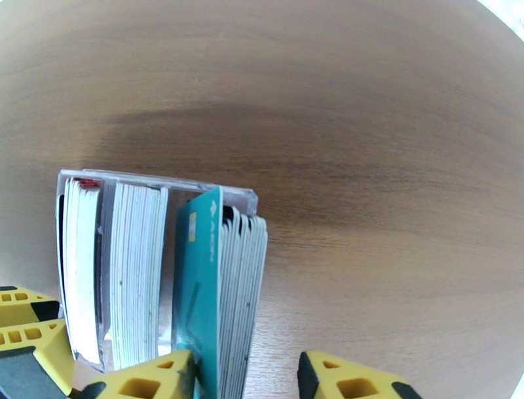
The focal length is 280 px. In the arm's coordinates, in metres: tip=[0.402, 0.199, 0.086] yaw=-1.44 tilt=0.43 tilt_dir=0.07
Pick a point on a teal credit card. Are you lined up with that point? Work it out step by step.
Teal credit card: pixel (199, 219)
Where the gripper would land: (259, 292)
Gap right in the picture ≈ -0.021 m
Gap up in the picture ≈ 0.047 m
Picture right, in the arm's axes = (cos(yaw), sin(yaw)) = (cos(-1.44), sin(-1.44)) = (0.130, -0.991)
Picture up, in the arm's axes = (-sin(yaw), cos(yaw)) = (0.991, 0.130)
Move = gap right × picture right + gap up × picture up = -0.021 × (0.130, -0.991) + 0.047 × (0.991, 0.130) = (0.044, 0.027) m
New position = tip + move = (0.402, 0.199) + (0.044, 0.027) = (0.446, 0.226) m
Distance to move = √(0.044² + 0.027²) = 0.052 m
Lined up (within 0.02 m)? 0.052 ≥ 0.02, so no
